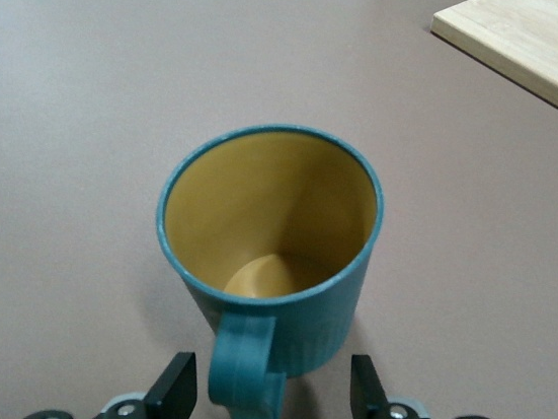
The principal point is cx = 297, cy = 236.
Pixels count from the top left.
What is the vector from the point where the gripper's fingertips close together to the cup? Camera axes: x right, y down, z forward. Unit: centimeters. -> -0.4, -7.5, 4.0
